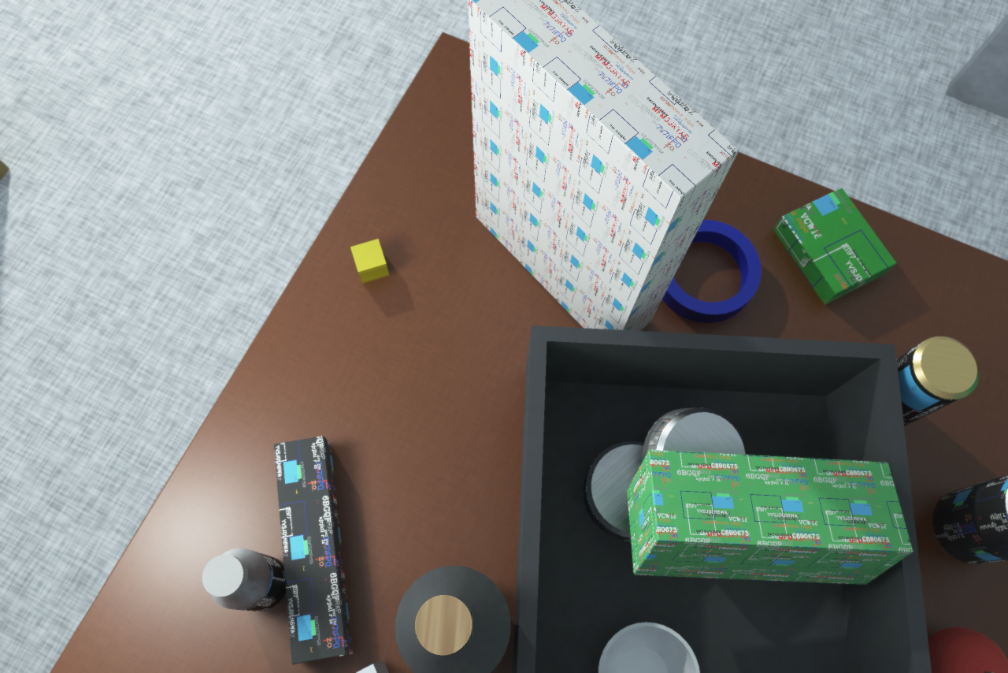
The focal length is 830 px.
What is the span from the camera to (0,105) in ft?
5.810

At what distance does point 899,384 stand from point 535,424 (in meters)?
0.308

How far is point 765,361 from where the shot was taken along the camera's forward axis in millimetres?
701

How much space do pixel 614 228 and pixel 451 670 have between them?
322mm

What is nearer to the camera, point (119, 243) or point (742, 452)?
point (742, 452)

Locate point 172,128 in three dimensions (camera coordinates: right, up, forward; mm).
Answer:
(-702, 442, 1759)

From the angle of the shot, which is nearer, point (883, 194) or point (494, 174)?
point (494, 174)

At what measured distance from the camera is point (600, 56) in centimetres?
54.2

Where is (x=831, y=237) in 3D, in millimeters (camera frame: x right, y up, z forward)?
(323, 97, 816)

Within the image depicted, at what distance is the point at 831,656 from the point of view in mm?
713

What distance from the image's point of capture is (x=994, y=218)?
171.5 centimetres

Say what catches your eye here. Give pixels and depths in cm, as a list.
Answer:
- cube (369,261): 80.3 cm

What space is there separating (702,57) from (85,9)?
1.381 meters

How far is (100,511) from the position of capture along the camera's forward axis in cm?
149.3

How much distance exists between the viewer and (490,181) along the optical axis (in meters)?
0.750

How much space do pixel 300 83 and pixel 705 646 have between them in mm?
1492

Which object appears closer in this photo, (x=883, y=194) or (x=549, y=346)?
(x=549, y=346)

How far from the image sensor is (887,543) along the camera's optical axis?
23.50 inches
